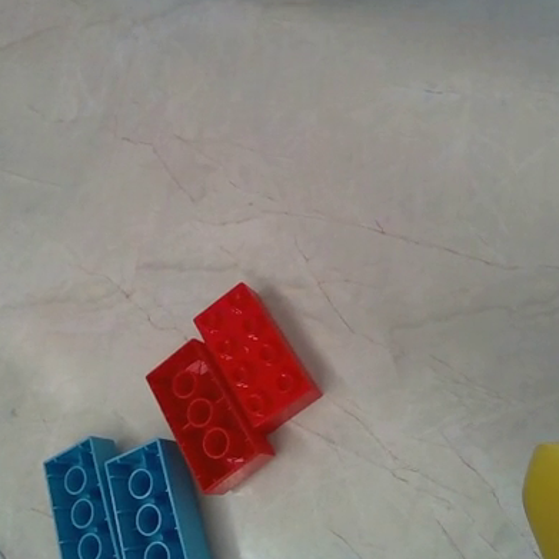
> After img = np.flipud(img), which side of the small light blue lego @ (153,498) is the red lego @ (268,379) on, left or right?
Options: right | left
right
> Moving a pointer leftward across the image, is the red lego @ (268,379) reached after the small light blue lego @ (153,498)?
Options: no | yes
no
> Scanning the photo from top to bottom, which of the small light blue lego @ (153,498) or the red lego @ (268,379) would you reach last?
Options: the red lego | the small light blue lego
the small light blue lego
